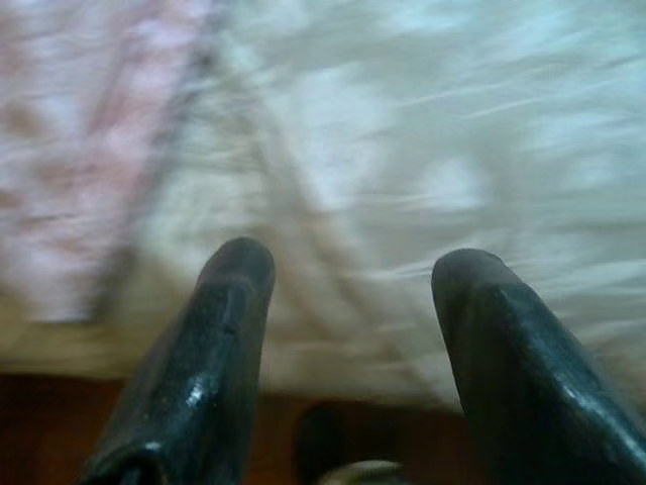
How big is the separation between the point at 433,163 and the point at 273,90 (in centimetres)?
12.7

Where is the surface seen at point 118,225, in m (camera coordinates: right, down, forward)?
(-0.129, -0.011, 0.256)

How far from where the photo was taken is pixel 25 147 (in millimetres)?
263

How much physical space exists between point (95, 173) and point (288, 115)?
5.27 inches

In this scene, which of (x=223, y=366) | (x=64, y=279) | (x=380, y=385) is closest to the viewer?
(x=223, y=366)

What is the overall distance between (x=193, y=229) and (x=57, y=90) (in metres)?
0.130

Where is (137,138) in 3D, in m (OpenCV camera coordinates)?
(-0.123, -0.069, 0.268)

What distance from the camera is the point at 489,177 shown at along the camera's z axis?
28.6 centimetres

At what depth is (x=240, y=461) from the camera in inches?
2.64

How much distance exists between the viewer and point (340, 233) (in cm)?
27.1

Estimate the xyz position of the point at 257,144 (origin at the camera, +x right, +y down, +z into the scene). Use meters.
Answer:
(-0.046, -0.069, 0.285)

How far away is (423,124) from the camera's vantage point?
0.293 metres

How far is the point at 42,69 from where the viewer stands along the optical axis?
0.271 meters

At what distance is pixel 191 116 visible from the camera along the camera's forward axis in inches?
11.22

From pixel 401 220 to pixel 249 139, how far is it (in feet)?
0.393

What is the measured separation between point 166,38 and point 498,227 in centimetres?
26.8

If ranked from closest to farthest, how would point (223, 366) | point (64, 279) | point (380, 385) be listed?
point (223, 366), point (64, 279), point (380, 385)

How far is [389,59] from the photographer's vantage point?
12.04 inches

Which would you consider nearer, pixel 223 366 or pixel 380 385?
pixel 223 366

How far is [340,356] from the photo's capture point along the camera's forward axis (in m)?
0.279

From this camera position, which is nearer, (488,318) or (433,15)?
(488,318)

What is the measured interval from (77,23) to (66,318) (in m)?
0.200
